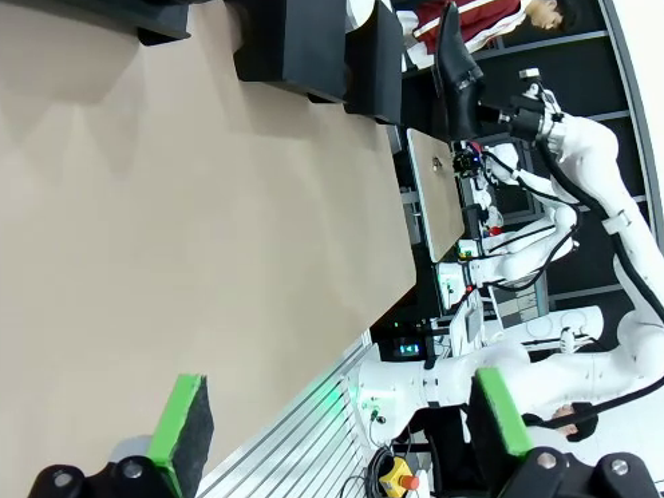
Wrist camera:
What margin of depth does pixel x=545, y=325 have over pixel x=587, y=125, in cm? Answer in JSON.
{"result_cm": 238.3}
What margin of depth does pixel x=653, y=402 have over pixel x=368, y=379, in cm? Answer in JSON.
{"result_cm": 251.6}
What margin of depth does pixel x=636, y=230 have over pixel x=38, y=50, in cm? Answer in JSON.
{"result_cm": 47.8}
